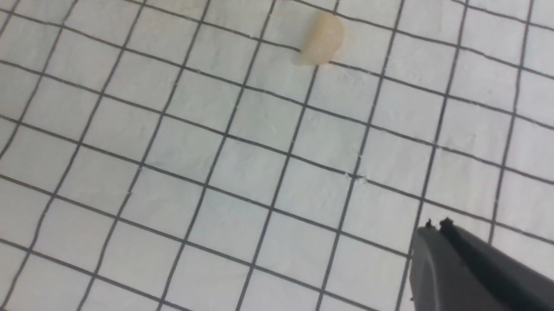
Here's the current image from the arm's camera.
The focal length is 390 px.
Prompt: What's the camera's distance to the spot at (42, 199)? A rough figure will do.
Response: 28 cm

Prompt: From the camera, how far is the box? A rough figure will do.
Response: This photo doesn't show any box.

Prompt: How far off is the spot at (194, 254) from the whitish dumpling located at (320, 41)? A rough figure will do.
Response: 18 cm

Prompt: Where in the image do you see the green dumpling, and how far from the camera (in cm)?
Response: I can't see the green dumpling here.

